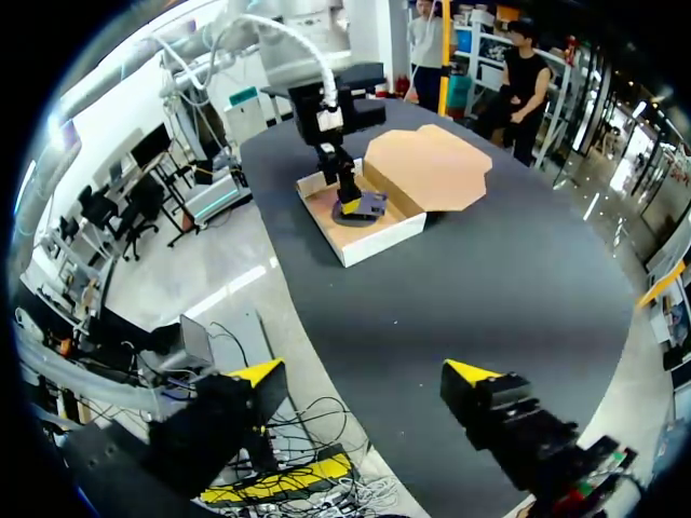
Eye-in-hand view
<question>Say the depth of pixel (x=439, y=444). Use millimeters.</question>
<answer>201</answer>
<question>Say the depth of pixel (x=524, y=209). Use millimeters.</question>
<answer>381</answer>
<question>Say the depth of pixel (x=200, y=334). Use millimeters.</question>
<answer>896</answer>
<question>Say the depth of pixel (x=529, y=128). Use millimeters.</question>
<answer>1080</answer>
<question>Say the depth of pixel (x=482, y=291). Use millimeters.</question>
<answer>296</answer>
<question>Say the depth of pixel (x=327, y=262). Use millimeters.</question>
<answer>338</answer>
